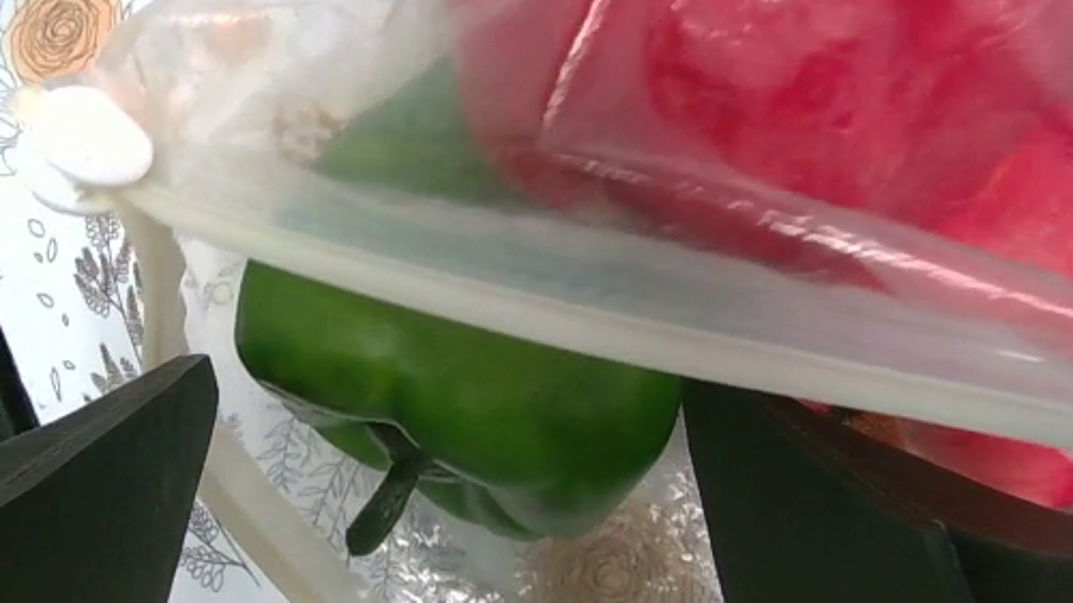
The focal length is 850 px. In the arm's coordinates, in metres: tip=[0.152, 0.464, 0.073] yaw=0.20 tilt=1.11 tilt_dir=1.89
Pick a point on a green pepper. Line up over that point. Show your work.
Green pepper: at (522, 436)
Going straight down, the gripper lands at: (445, 377)
Offset right in the image ≈ 0.016 m
Offset up in the image ≈ -0.010 m
Image right, in the arm's axes = (cos(yaw), sin(yaw)) = (cos(0.20), sin(0.20)) = (0.980, 0.199)
Image up, in the arm's axes = (-sin(yaw), cos(yaw)) = (-0.199, 0.980)
Move = offset right * image right + offset up * image up = 0.016 * (0.980, 0.199) + (-0.010) * (-0.199, 0.980) = (0.018, -0.007) m
Target = tip + move = (0.152, 0.464) + (0.018, -0.007) = (0.170, 0.457) m
Distance to move = sqrt(0.018^2 + (-0.007)^2) = 0.019 m
Already lined up (within 0.02 m)? 0.019 < 0.02, so yes
